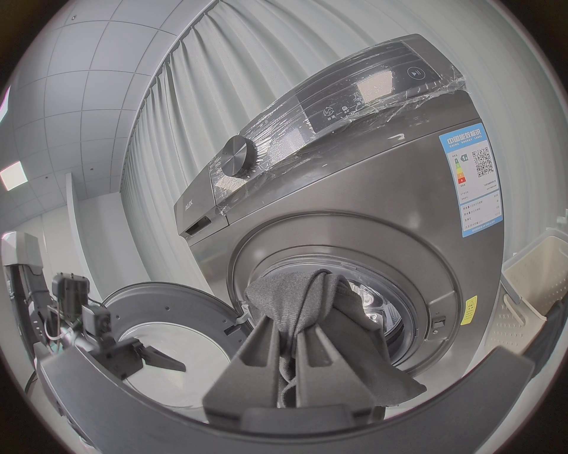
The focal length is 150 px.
How far does the camera sit from point column 348, row 190?
1. 16.0cm 2. 1.7cm 3. 7.7cm 4. 3.7cm

1. 16.0cm

Farther one, point column 315, row 243 or point column 204, row 339?
1. point column 204, row 339 2. point column 315, row 243

1. point column 204, row 339

Need the camera-distance difference: point column 410, row 233 minus point column 389, row 110.
1. 3.4cm 2. 2.3cm

1. 3.4cm

What's the distance to point column 290, row 307 from the camera position?
1. 1.5cm 2. 6.3cm 3. 3.1cm

2. 6.3cm

Measure point column 315, row 243 to point column 389, row 110, straight line.
1. 11.7cm 2. 7.5cm 3. 18.2cm

3. 18.2cm

